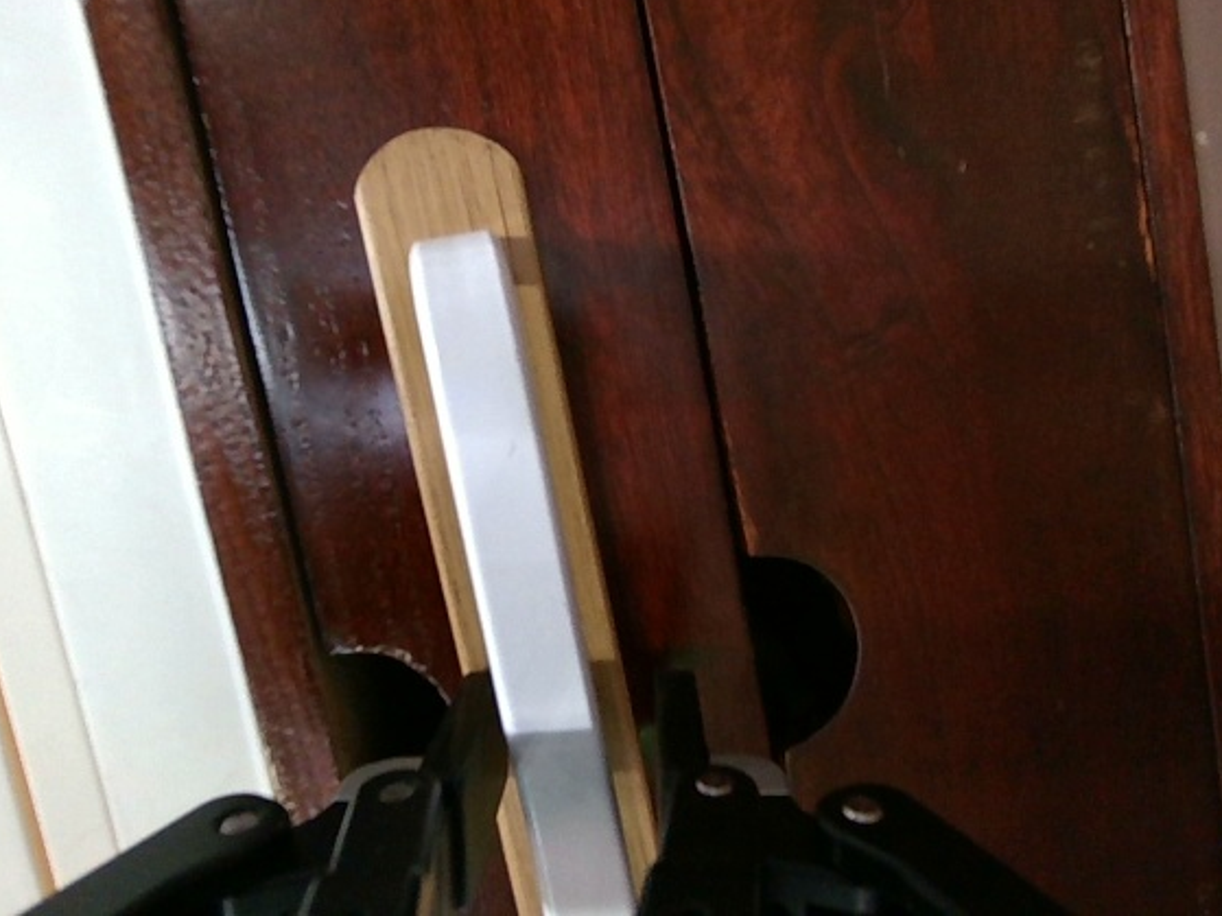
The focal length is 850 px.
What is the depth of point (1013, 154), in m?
0.162
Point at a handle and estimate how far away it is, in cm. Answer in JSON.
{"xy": [499, 482], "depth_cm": 12.6}
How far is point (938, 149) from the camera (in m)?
0.160
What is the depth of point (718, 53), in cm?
15.3
